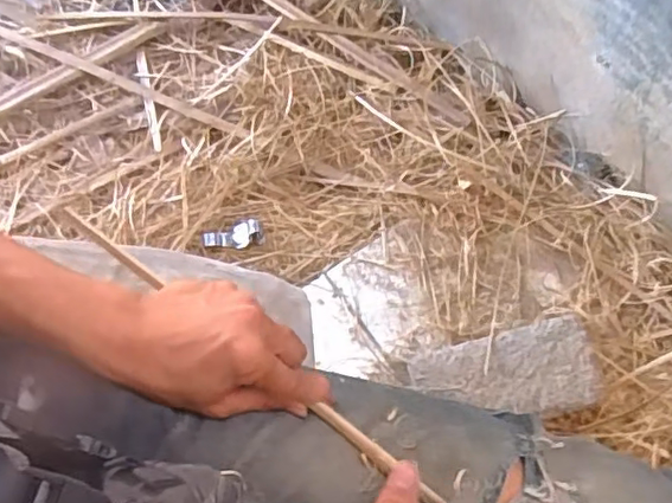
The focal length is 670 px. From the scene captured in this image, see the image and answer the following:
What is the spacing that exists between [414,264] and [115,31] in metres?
0.570

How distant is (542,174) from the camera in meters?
0.894

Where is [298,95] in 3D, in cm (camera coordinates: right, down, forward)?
(-5.5, -22.6, 95.4)

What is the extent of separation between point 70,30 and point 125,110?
0.165 metres

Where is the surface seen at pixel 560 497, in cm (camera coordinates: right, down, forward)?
(15.2, 16.7, 46.4)

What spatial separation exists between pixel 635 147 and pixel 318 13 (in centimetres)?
52.1

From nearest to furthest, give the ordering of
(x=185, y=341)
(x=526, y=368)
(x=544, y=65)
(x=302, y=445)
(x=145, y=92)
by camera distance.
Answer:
1. (x=185, y=341)
2. (x=302, y=445)
3. (x=526, y=368)
4. (x=544, y=65)
5. (x=145, y=92)

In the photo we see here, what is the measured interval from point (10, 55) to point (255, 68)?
36.8cm

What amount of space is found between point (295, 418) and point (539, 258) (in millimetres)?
511

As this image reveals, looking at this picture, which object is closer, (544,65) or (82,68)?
(544,65)

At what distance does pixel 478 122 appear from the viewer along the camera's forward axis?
0.916 meters

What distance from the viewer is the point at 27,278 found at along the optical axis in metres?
0.417

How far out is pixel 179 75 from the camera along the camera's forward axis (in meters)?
0.975

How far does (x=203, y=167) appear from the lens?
0.915 meters

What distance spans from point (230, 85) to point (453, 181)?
0.351 meters

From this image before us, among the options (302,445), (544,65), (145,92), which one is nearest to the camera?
(302,445)

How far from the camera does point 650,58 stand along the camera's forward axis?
0.711 m

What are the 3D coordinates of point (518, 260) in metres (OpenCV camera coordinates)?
(0.235, 0.012, 0.868)

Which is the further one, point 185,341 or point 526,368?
point 526,368

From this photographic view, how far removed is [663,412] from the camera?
762 mm

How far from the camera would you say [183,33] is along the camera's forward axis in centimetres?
101.4

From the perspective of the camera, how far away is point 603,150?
2.829ft

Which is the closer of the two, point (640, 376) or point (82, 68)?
point (640, 376)
